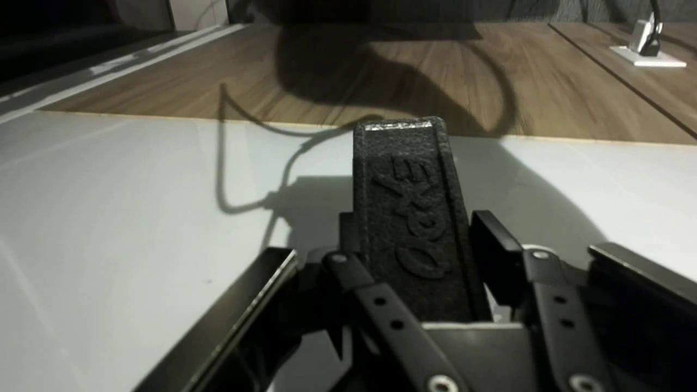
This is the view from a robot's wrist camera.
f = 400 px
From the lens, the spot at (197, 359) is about 8.3cm away.
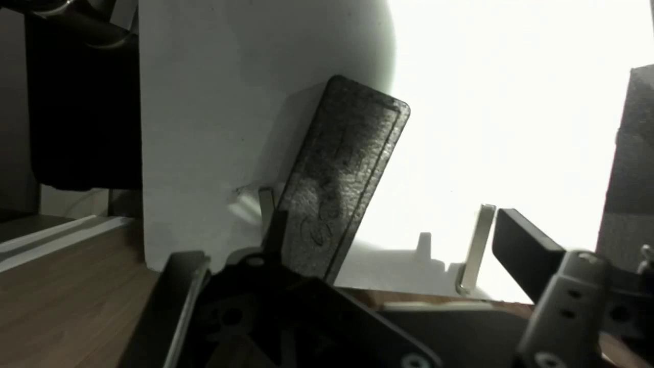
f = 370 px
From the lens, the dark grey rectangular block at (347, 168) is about 20.2cm away.
